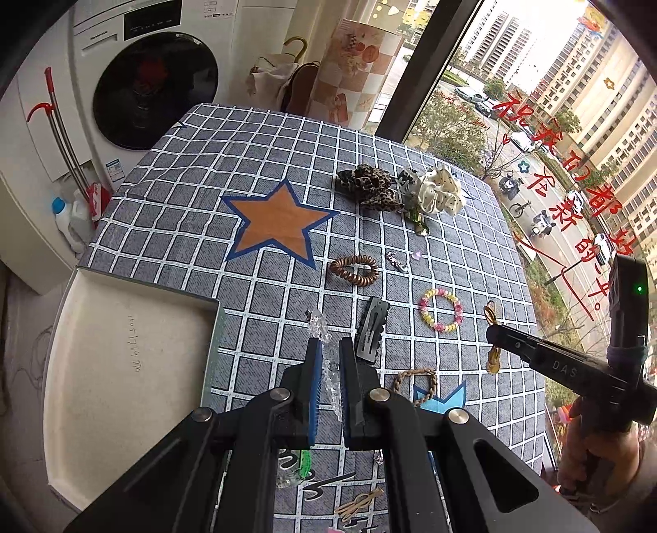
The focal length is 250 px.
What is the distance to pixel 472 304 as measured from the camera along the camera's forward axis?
0.351 m

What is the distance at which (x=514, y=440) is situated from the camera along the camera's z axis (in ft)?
0.855

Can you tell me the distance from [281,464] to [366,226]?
0.323 metres

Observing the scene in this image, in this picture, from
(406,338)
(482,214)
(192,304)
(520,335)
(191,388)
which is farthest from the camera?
(482,214)

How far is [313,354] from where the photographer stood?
107mm

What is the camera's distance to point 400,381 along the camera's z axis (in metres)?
0.263

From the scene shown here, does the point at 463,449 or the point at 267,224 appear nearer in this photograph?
the point at 463,449

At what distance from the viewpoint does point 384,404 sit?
70 millimetres

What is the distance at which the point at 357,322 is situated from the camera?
289 millimetres

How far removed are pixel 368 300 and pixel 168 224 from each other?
0.280 metres

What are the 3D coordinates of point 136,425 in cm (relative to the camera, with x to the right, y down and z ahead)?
(-19.8, 14.9, 16.8)

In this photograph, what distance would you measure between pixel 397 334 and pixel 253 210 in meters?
0.249

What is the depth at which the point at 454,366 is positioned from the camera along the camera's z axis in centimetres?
29.6

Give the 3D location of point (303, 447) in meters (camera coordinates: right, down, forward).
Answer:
(-0.008, 0.050, 0.063)

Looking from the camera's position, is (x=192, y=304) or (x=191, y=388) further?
(x=192, y=304)

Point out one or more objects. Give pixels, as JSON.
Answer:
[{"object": "clear bead chain", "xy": [329, 365]}]

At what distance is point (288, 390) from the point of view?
3.03 inches

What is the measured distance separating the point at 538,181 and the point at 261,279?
77.0 centimetres
